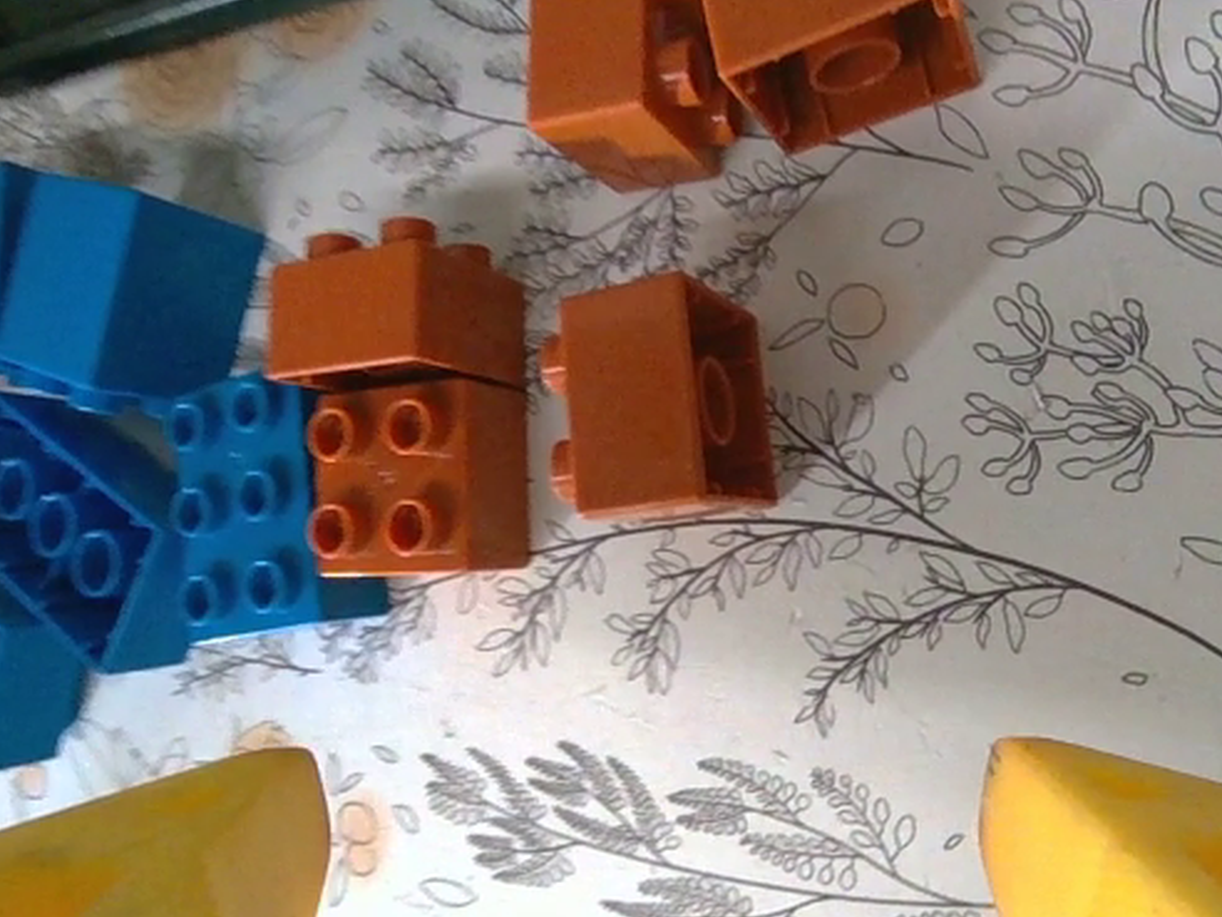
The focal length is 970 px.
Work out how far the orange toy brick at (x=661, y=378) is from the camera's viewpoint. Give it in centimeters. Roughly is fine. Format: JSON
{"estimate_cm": 13}
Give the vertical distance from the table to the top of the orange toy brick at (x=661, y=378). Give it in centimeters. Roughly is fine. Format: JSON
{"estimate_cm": 3}
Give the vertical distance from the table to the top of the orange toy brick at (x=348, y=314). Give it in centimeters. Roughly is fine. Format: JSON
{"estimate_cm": 3}
